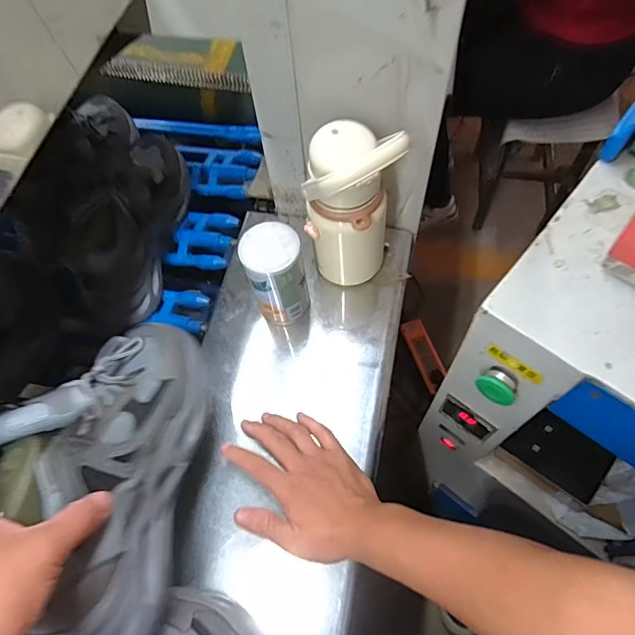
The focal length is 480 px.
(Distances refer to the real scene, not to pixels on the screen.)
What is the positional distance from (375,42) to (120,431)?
401mm

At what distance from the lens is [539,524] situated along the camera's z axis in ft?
2.383

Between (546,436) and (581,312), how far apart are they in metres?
0.325

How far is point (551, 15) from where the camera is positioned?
3.201ft

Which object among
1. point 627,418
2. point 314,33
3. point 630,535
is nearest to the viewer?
point 627,418

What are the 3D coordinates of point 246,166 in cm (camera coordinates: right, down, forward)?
(-11.4, -24.3, 76.9)

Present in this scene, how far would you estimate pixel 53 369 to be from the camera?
2.105 feet

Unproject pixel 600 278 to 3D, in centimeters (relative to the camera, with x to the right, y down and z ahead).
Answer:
(25.0, -3.4, 42.3)

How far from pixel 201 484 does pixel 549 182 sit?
1.353 meters

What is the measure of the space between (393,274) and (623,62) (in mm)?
897

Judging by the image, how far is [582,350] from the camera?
0.396 metres

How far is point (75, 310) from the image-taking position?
68.3 centimetres

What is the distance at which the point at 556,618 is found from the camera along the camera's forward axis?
302mm

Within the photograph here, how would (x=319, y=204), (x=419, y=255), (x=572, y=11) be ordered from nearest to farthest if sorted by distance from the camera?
(x=319, y=204) → (x=572, y=11) → (x=419, y=255)

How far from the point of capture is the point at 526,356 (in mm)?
424

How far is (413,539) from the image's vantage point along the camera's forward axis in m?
0.394

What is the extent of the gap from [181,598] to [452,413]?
0.387 meters

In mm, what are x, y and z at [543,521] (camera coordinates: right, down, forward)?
(333, 300, 704)

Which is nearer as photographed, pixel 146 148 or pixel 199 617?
pixel 199 617

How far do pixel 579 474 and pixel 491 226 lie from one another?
3.320 feet

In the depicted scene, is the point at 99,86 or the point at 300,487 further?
the point at 99,86

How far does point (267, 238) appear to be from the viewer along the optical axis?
20.06 inches

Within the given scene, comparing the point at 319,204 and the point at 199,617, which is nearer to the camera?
the point at 199,617
